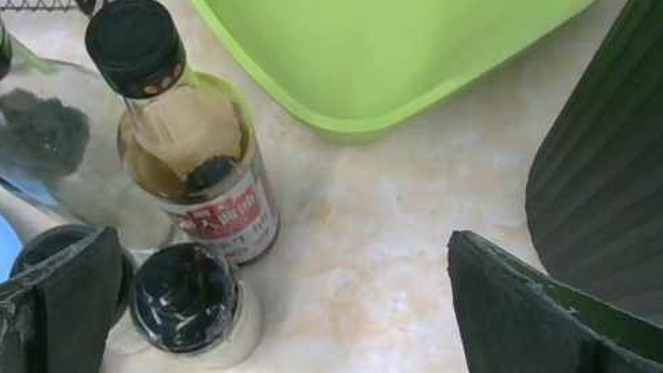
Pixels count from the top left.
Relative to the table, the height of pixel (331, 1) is 0.0cm.
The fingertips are 27.0cm off the table.
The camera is 41.5cm above the table.
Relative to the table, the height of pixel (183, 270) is 11.7cm.
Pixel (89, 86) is 18.8cm above the table.
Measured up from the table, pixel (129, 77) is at 24.3cm.
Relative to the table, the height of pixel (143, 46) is 24.9cm.
